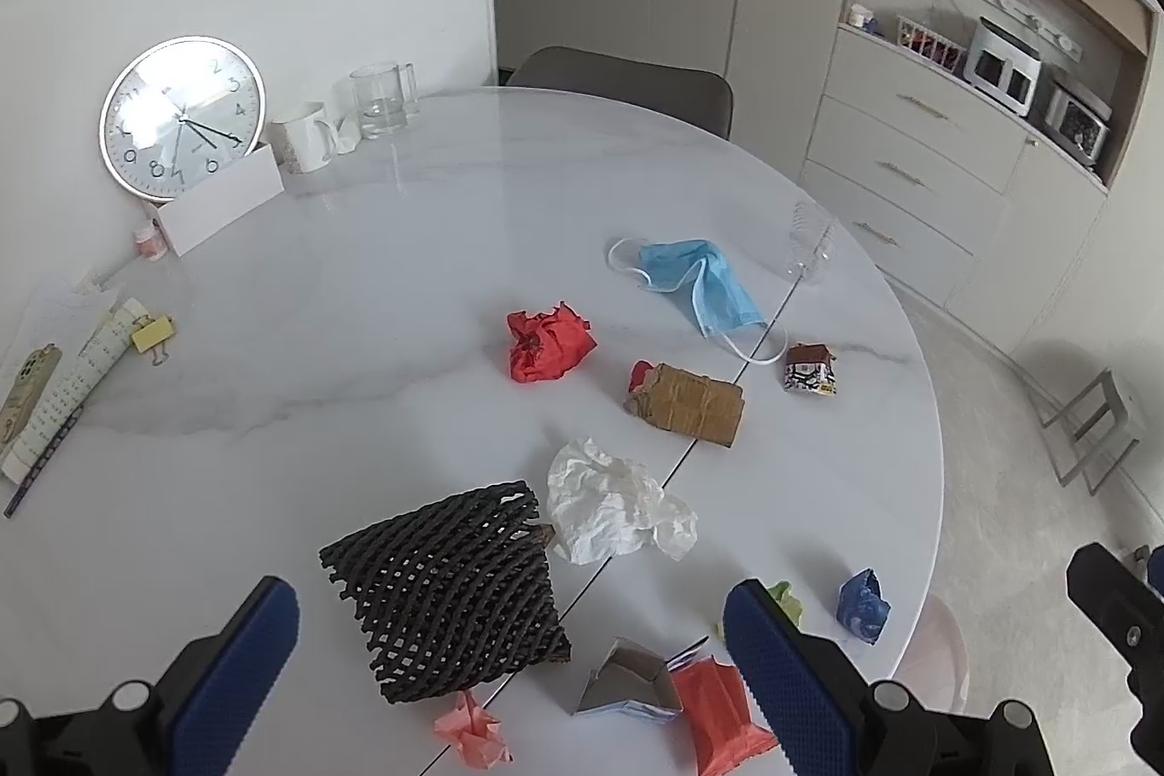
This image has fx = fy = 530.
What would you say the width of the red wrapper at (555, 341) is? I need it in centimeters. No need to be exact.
approx. 7 centimetres
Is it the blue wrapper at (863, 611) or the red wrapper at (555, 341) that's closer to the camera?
the blue wrapper
